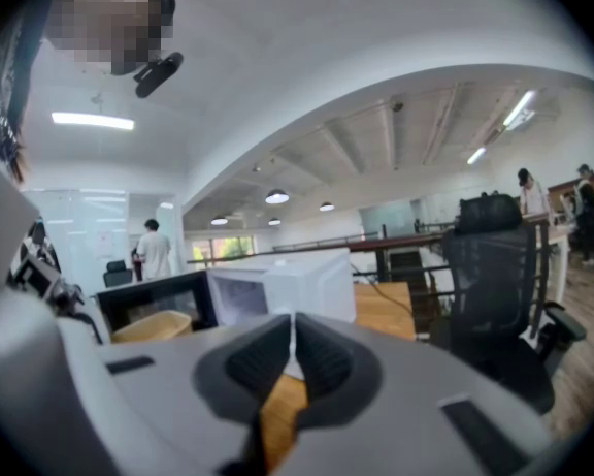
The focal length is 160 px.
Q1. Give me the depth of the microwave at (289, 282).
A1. Somewhere near 26 cm.

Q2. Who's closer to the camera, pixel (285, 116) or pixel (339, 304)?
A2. pixel (339, 304)

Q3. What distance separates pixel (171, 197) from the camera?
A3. Around 264 cm.

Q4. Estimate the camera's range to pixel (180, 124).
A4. Close to 217 cm.

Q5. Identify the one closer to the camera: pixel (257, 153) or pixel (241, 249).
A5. The closer one is pixel (257, 153).

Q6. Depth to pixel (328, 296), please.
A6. That's 32 cm.

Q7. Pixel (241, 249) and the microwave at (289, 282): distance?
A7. It comes to 607 cm.

